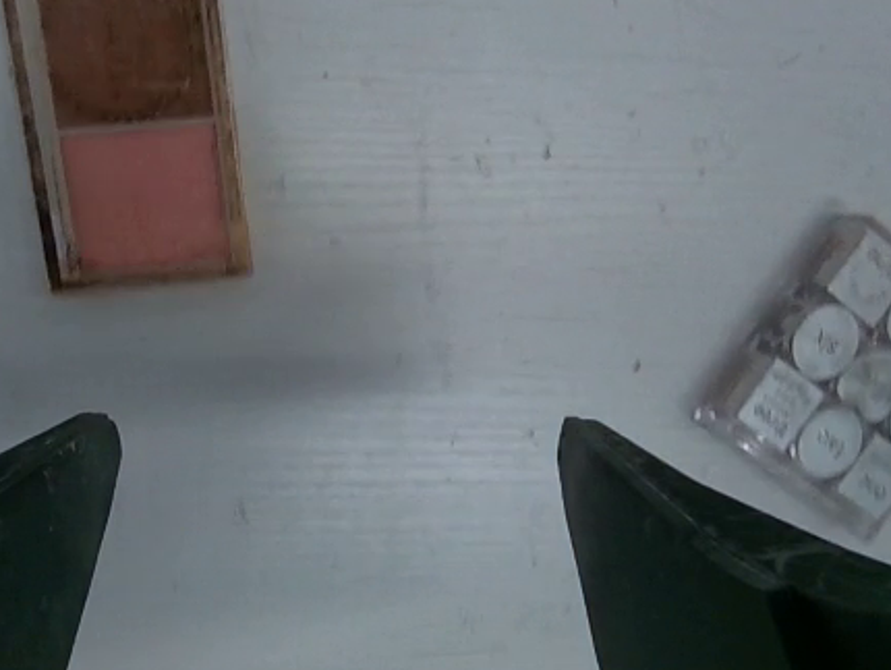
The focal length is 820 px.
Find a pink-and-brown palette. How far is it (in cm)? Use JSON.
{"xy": [121, 57], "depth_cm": 17.7}
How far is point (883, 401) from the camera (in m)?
0.22
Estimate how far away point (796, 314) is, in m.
0.22
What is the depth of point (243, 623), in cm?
21.5
